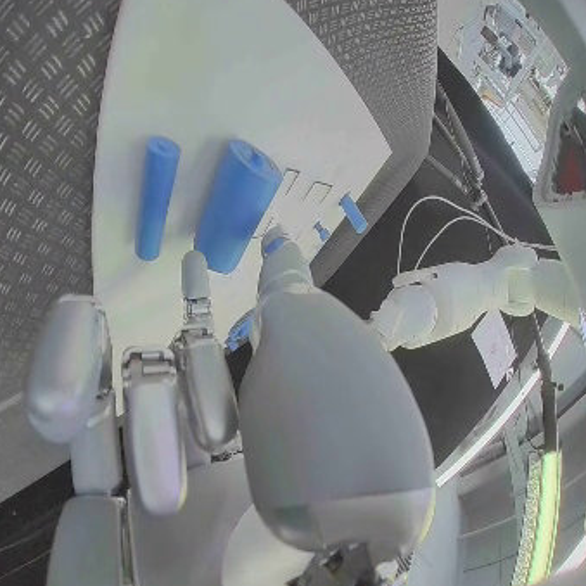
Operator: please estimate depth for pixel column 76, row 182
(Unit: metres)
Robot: 0.064 metres from the camera.
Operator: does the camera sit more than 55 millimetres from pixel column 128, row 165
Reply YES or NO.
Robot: YES
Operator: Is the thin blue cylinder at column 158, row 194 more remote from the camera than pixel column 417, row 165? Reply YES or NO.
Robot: NO
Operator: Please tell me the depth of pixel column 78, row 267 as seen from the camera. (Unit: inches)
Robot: The depth is 3.4 inches.
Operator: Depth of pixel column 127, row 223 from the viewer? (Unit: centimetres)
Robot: About 9.4 centimetres from the camera.
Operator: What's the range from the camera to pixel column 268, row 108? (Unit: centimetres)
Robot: 11.6 centimetres from the camera.
